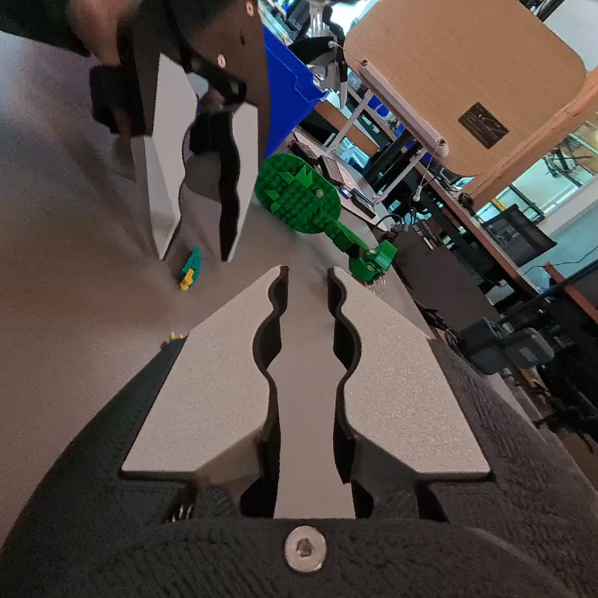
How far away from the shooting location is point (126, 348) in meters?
0.17

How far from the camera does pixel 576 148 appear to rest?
373.5 cm

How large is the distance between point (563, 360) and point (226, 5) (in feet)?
8.16

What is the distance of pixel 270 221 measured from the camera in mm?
364

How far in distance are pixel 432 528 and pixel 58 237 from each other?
0.20m

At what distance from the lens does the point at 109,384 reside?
0.15 meters

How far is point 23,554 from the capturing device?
0.05 metres

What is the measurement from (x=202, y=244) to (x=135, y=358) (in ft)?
0.38

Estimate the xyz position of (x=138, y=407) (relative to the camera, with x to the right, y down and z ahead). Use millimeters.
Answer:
(-34, 23, 77)

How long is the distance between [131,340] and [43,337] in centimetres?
3.4

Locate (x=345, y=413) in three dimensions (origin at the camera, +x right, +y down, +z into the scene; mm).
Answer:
(10, 24, 74)

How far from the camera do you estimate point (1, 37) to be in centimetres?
25.9

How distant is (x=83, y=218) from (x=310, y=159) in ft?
1.51

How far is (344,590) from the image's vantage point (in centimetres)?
4.6

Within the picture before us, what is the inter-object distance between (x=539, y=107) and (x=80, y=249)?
0.65 meters

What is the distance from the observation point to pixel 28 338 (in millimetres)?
143

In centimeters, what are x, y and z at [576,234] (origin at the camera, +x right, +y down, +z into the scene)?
(272.0, -63.4, 343.0)

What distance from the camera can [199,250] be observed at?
25.3 cm
